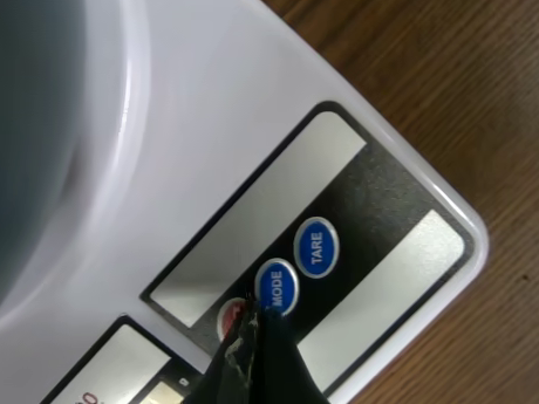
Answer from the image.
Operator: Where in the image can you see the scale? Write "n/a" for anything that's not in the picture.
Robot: (244, 113)
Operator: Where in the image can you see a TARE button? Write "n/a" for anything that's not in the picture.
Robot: (315, 246)
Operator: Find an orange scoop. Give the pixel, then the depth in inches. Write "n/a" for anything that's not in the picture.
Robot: n/a
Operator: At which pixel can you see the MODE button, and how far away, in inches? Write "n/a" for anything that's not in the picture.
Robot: (277, 286), 3.8 inches
